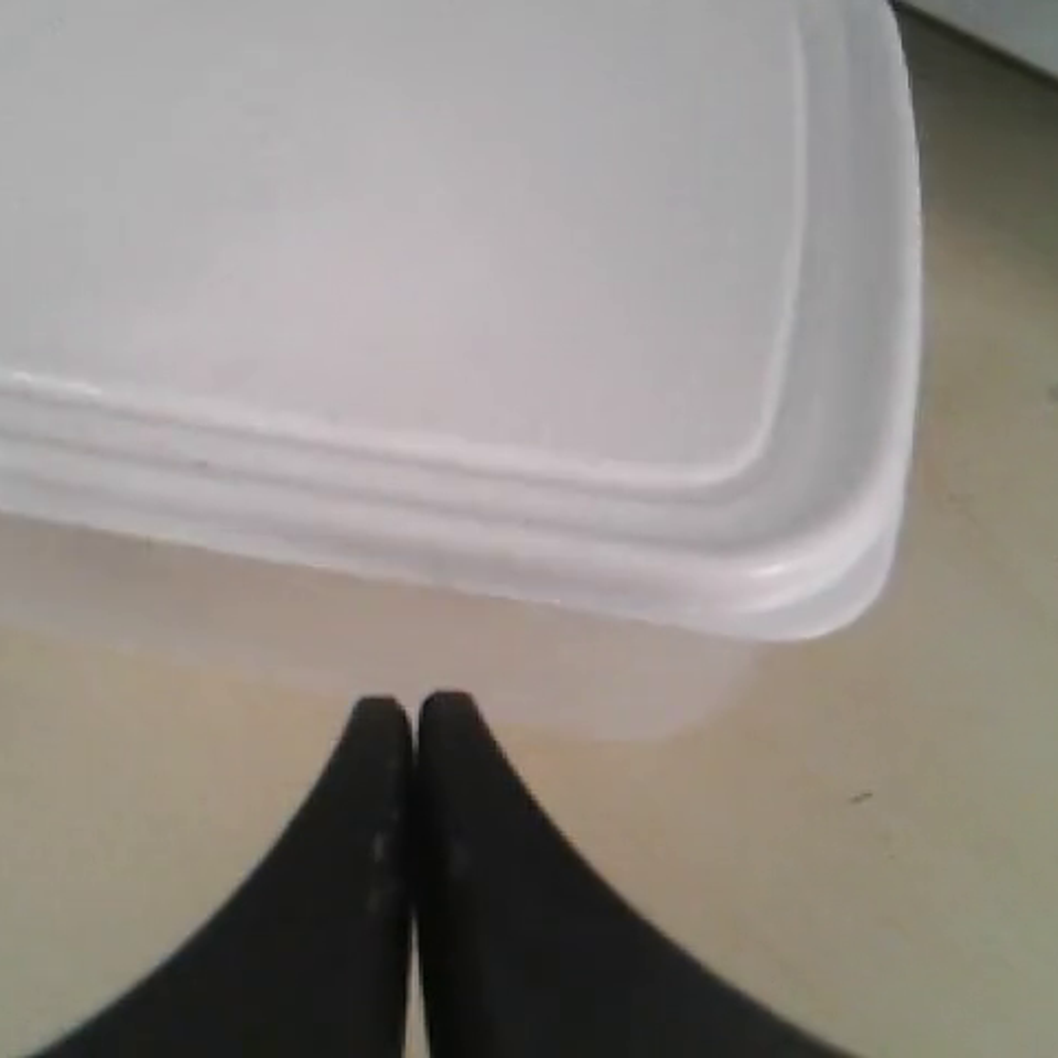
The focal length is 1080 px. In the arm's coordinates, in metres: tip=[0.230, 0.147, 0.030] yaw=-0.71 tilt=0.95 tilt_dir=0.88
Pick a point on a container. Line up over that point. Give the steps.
Container: at (307, 263)
Where the gripper would land: (410, 875)
Gap right in the image ≈ -0.014 m
Gap up in the image ≈ 0.066 m
Image right, in the arm's axes = (cos(yaw), sin(yaw)) = (cos(-0.71), sin(-0.71)) = (0.758, -0.652)
Image up, in the arm's axes = (-sin(yaw), cos(yaw)) = (0.652, 0.758)
Move = gap right × image right + gap up × image up = -0.014 × (0.758, -0.652) + 0.066 × (0.652, 0.758) = (0.032, 0.059) m
New position = tip + move = (0.230, 0.147) + (0.032, 0.059) = (0.262, 0.206) m
Length of the move = √(0.032² + 0.059²) = 0.067 m
Lined up before the move (within 0.02 m)? 0.067 ≥ 0.02, so no
